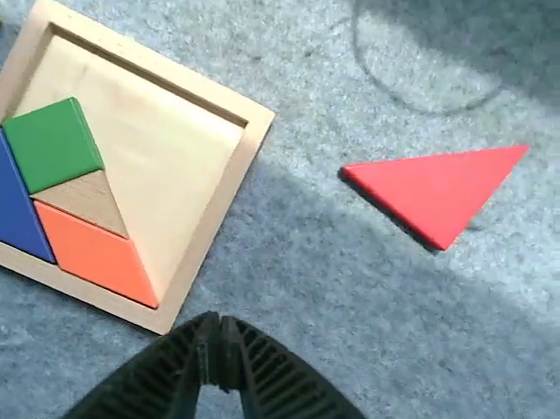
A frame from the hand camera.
Can I get the width of the green square? Give it in millimetres. roughly 35 mm
How far does the camera sit from the red triangle located at (436, 192)? Give it in millimetres. roughly 224 mm
Where along the depth axis is the square wooden tray, counting from the camera? Give it in millimetres. roughly 218 mm
